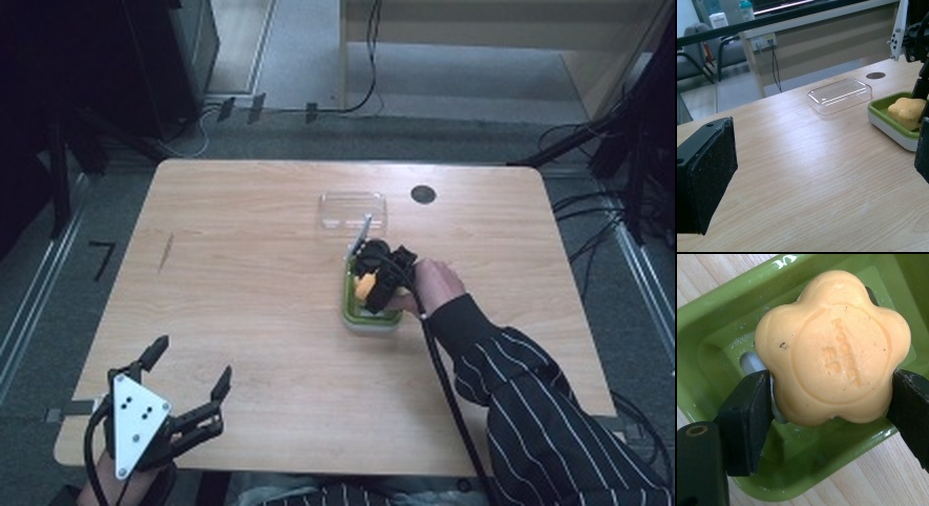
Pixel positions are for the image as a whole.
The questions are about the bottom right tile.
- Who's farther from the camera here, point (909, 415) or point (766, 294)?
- point (766, 294)
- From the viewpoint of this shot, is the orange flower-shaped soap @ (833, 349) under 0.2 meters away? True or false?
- true
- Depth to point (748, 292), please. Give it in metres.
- 0.088 meters
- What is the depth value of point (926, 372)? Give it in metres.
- 0.109 meters
